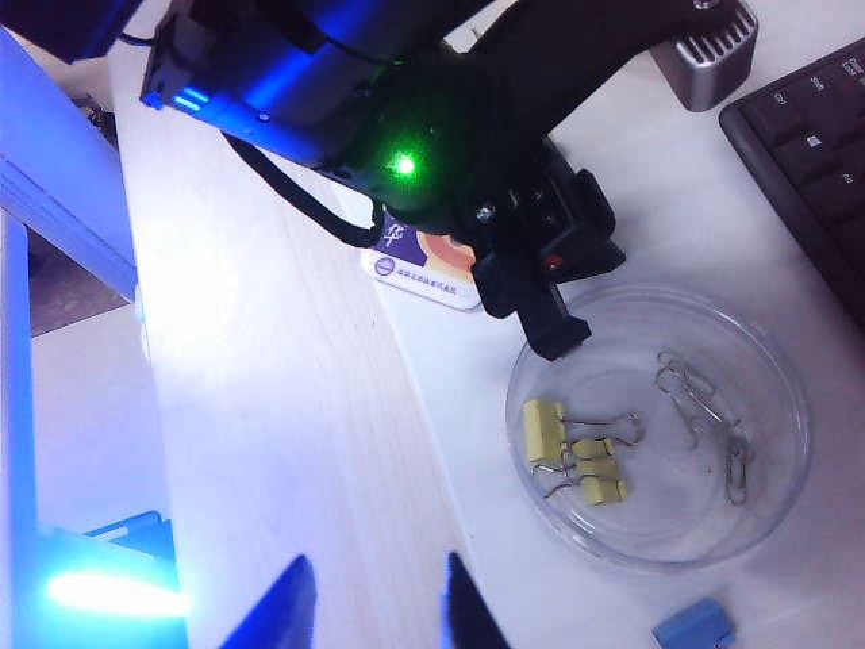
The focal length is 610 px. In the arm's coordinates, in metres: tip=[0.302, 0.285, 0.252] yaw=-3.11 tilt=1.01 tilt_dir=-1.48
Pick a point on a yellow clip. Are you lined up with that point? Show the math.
Yellow clip: at (542, 415)
Going straight down, the gripper lands at: (464, 601)
Offset right in the picture: about 0.034 m
Offset up in the picture: about 0.072 m
Picture right, in the arm's axes = (cos(yaw), sin(yaw)) = (cos(-3.11), sin(-3.11)) = (-1.000, -0.032)
Picture up, in the arm's axes = (-sin(yaw), cos(yaw)) = (0.032, -1.000)
Move = offset right * picture right + offset up * picture up = 0.034 * (-1.000, -0.032) + 0.072 * (0.032, -1.000) = (-0.032, -0.073) m
Target = tip + move = (0.302, 0.285) + (-0.032, -0.073) = (0.270, 0.212) m
Length of the move = sqrt((-0.032)^2 + (-0.073)^2) = 0.080 m
Lined up (within 0.02 m)? 0.080 >= 0.02, so no
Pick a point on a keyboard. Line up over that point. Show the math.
Keyboard: at (798, 131)
Going straight down, the gripper lands at: (464, 601)
Offset right in the picture: about 0.159 m
Offset up in the picture: about 0.202 m
Picture right, in the arm's axes = (cos(yaw), sin(yaw)) = (cos(-3.11), sin(-3.11)) = (-1.000, -0.032)
Picture up, in the arm's axes = (-sin(yaw), cos(yaw)) = (0.032, -1.000)
Move = offset right * picture right + offset up * picture up = 0.159 * (-1.000, -0.032) + 0.202 * (0.032, -1.000) = (-0.153, -0.207) m
Target = tip + move = (0.302, 0.285) + (-0.153, -0.207) = (0.149, 0.078) m
Length of the move = sqrt((-0.153)^2 + (-0.207)^2) = 0.257 m
Lined up already (within 0.02 m)? 0.257 >= 0.02, so no
